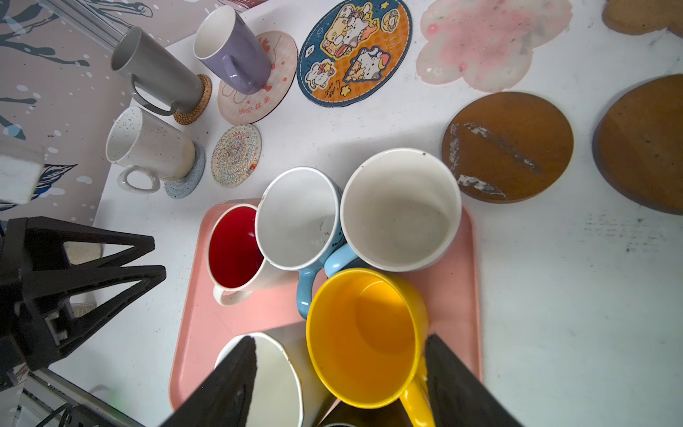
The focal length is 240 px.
If your gaze crosses the photo side to side and lands on the brown disc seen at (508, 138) later than the yellow cup, which edge is it heading toward, right or left? Answer: right
If a bug swapped left and right in a detector, which object would it wrongly call the left one, the yellow cup or the brown disc? Answer: the brown disc
Zoomed in at the top of this image and scrolling down, which of the brown disc or the yellow cup comes into view first? Answer: the brown disc
